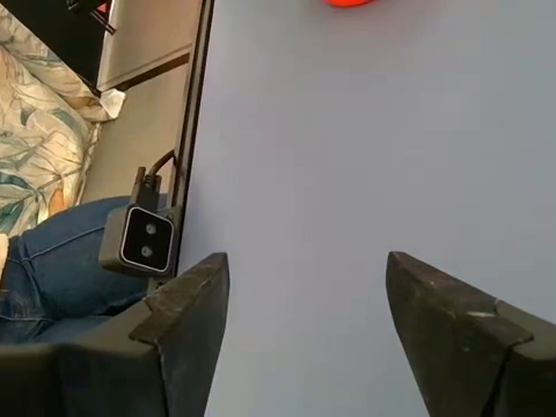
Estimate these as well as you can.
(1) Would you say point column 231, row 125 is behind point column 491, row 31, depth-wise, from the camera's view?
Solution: yes
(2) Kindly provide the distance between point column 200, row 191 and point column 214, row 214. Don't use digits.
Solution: three centimetres
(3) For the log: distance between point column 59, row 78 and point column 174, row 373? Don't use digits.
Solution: two hundred eight centimetres
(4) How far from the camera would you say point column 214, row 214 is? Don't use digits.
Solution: thirty centimetres
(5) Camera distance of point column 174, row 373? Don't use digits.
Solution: six centimetres
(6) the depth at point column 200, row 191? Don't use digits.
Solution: thirty-two centimetres
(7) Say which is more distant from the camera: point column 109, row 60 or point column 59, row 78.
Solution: point column 109, row 60
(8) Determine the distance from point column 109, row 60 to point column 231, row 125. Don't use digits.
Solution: two hundred twenty-six centimetres
